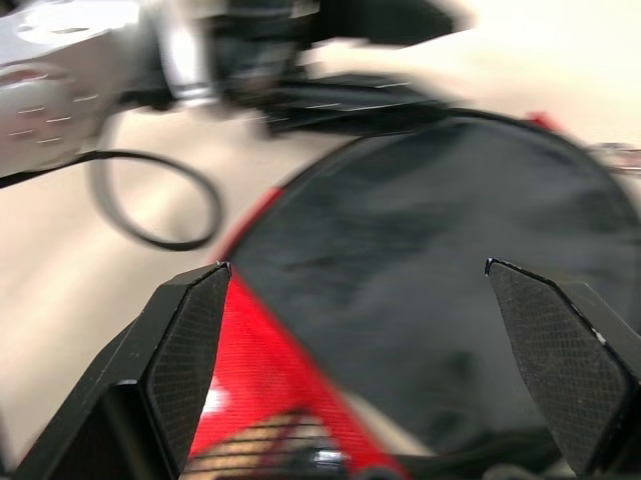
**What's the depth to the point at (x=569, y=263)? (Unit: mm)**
about 160 millimeters

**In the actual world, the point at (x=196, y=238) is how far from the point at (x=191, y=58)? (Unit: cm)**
about 10.0 centimeters

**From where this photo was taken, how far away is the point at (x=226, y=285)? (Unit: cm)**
about 10.2 centimeters

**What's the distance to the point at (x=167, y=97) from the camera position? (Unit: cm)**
about 18.3 centimeters

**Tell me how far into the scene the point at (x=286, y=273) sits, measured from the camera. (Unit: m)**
about 0.192 meters

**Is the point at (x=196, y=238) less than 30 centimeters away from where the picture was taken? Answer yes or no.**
yes

